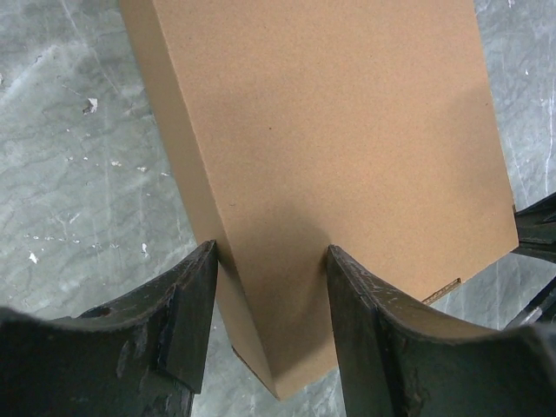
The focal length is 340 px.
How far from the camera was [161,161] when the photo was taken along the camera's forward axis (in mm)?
176

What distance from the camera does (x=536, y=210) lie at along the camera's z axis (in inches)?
8.65

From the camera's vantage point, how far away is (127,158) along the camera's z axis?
16.8 cm

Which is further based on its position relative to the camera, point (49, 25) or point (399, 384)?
point (49, 25)

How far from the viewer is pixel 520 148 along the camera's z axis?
32.8cm

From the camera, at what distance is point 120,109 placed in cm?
16.7

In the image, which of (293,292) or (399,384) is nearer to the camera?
(399,384)

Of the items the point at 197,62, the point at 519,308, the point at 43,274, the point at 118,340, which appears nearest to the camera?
the point at 118,340

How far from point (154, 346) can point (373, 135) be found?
0.13 metres

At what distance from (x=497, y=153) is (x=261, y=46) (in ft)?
0.51

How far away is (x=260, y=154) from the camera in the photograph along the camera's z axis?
137 millimetres

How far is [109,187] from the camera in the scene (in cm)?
16.4

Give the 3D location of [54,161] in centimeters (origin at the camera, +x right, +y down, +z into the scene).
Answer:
(-10.2, -2.3, 15.4)

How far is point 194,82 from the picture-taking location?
0.417 ft

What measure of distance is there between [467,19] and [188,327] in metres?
0.21

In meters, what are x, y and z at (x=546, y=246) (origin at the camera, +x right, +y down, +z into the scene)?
(0.162, 0.021, 0.202)

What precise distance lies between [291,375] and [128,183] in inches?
4.66

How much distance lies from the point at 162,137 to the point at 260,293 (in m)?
0.09

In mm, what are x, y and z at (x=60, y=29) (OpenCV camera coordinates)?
(-100, -84, 155)

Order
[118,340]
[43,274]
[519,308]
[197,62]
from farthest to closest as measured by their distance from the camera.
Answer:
[519,308]
[43,274]
[197,62]
[118,340]

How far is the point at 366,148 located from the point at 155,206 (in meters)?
0.11

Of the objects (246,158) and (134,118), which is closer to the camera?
(246,158)

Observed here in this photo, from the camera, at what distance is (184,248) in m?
0.18
